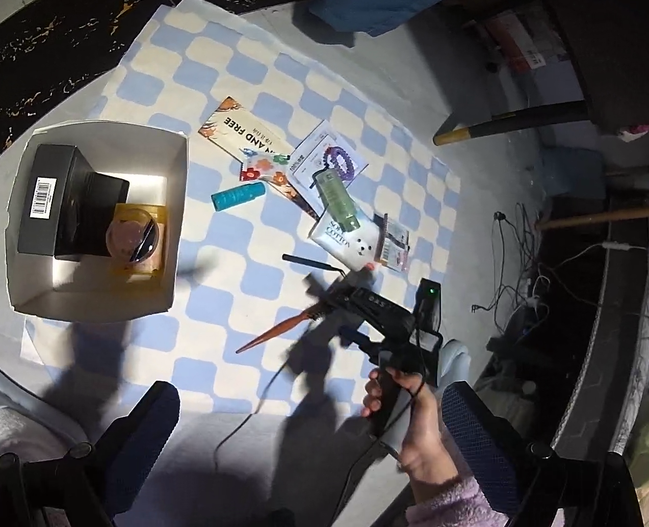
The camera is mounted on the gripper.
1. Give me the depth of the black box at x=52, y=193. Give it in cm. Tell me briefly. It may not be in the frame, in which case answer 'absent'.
Maybe 16.4cm.
